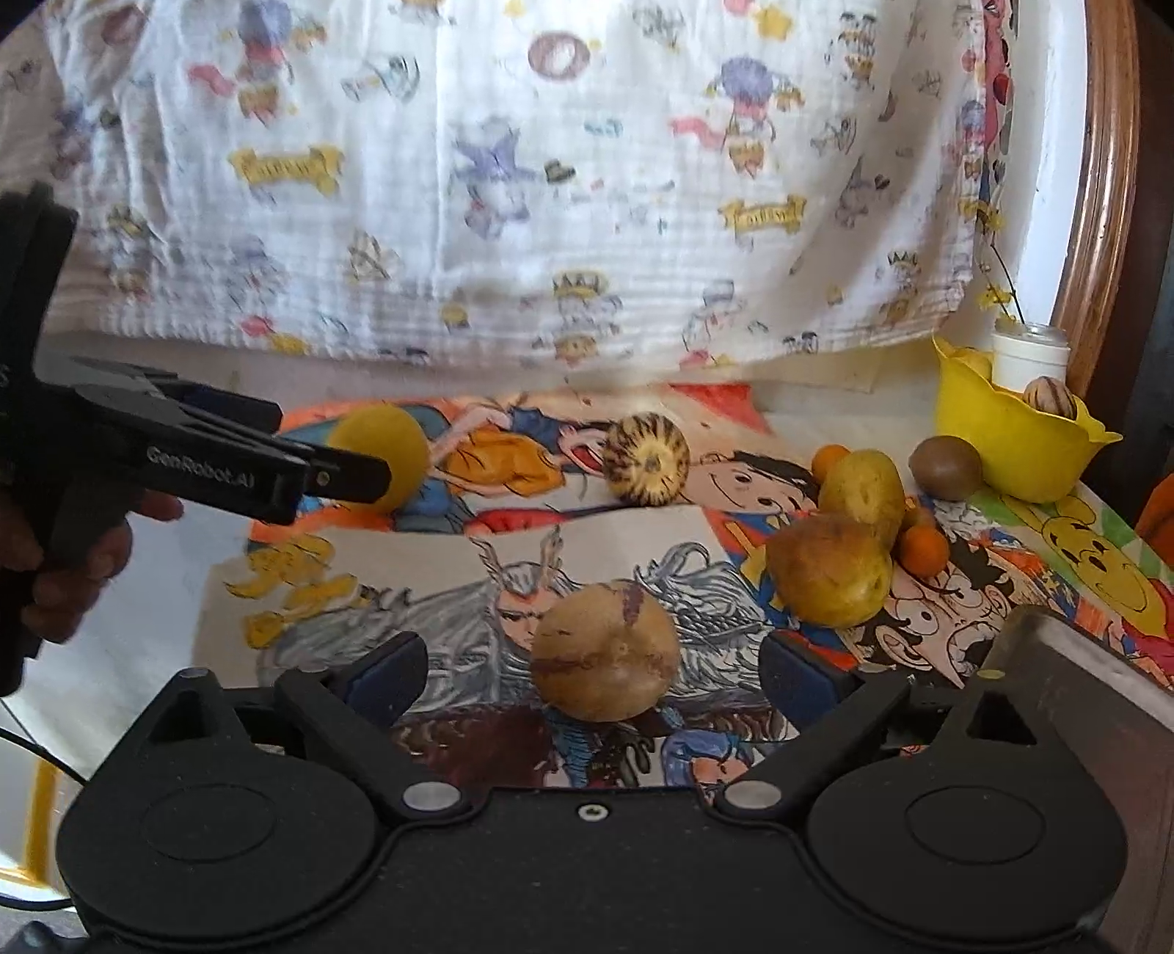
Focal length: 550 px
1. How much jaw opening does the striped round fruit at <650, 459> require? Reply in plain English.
Looks like 0.047 meters.
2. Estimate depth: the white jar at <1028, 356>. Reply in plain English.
It's 0.349 meters away.
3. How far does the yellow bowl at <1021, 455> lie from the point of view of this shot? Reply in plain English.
That's 0.362 meters.
